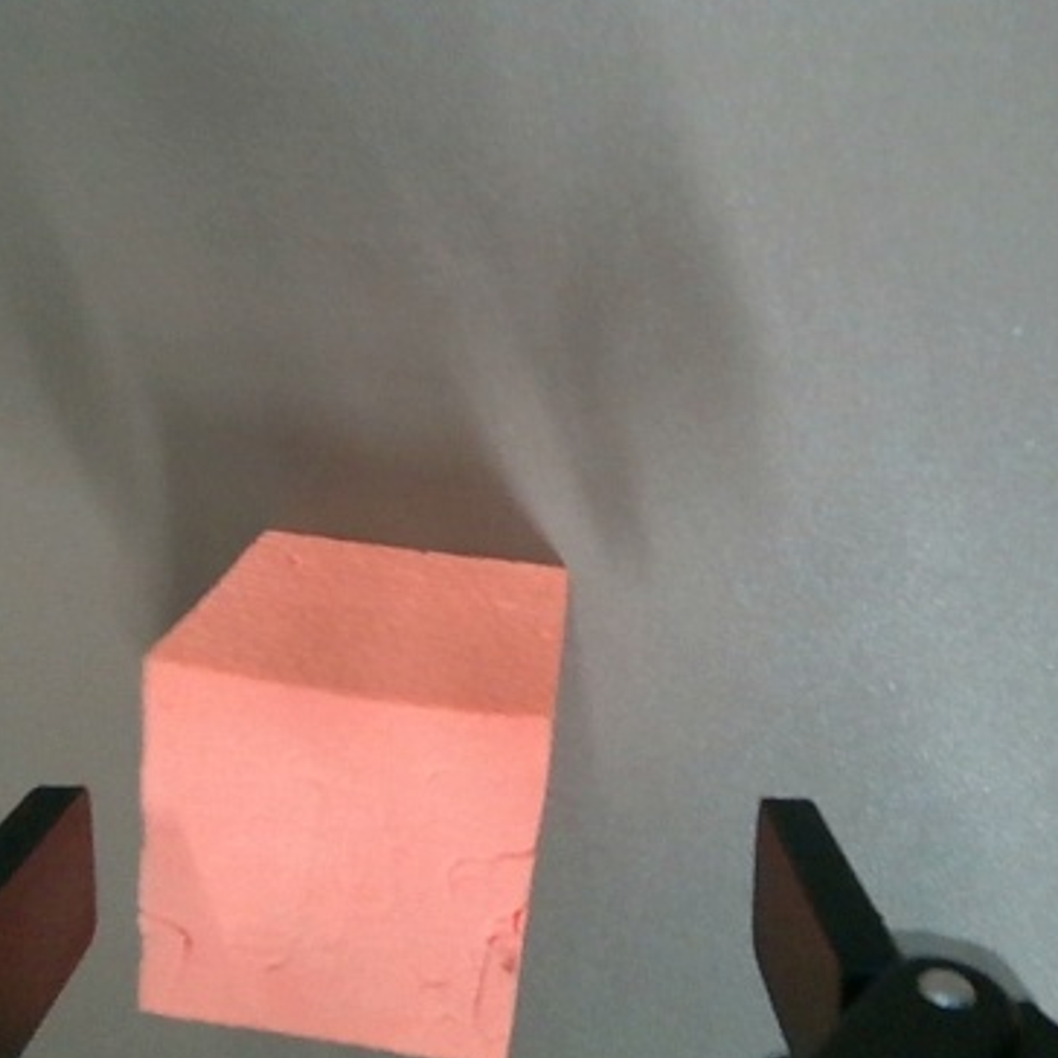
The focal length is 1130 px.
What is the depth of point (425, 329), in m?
0.205
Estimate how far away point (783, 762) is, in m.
0.217
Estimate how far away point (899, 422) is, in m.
0.200
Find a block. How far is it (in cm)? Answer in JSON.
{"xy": [350, 800], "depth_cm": 16.0}
